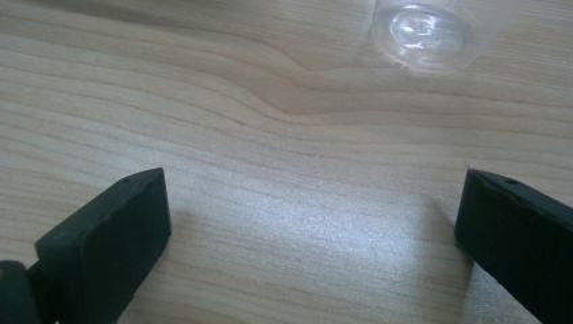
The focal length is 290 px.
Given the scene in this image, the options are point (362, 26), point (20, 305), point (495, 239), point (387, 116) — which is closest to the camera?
point (20, 305)

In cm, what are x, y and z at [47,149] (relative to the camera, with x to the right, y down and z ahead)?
(-9.1, -0.5, 11.2)

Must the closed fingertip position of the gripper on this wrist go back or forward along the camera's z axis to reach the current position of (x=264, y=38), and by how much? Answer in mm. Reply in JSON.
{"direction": "forward", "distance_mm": 25}

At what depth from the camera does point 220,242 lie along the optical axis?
9.6cm

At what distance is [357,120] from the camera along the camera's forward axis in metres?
0.12

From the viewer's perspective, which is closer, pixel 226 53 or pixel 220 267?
pixel 220 267

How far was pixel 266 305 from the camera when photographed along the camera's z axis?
0.09 metres

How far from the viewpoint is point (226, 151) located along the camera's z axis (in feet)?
0.36

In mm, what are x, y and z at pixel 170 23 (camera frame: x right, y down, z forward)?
(-56, -67, 142)

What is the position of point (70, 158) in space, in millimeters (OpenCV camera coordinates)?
(-81, -1, 110)

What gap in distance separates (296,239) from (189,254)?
3.5cm

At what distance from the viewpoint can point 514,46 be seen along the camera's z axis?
134mm

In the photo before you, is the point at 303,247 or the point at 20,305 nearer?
the point at 20,305

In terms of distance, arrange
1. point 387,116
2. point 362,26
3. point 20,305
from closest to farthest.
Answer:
point 20,305 → point 387,116 → point 362,26

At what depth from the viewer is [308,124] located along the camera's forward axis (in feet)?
0.38

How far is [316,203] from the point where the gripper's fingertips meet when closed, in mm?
13

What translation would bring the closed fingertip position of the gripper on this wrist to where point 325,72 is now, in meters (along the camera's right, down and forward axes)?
(0.008, -0.046, 0.016)

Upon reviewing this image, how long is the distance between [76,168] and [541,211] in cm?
14.0

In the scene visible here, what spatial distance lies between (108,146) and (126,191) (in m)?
0.05

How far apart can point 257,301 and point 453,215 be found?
0.07 metres

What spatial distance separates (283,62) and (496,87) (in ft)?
0.30

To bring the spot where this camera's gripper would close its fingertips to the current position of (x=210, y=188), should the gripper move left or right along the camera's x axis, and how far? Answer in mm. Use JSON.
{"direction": "left", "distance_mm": 36}

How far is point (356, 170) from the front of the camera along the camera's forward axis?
0.352ft

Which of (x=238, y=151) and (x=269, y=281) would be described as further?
(x=238, y=151)

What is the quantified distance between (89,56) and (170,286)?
0.364 ft

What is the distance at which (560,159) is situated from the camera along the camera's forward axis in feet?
0.36

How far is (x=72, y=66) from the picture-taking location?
13.0 centimetres
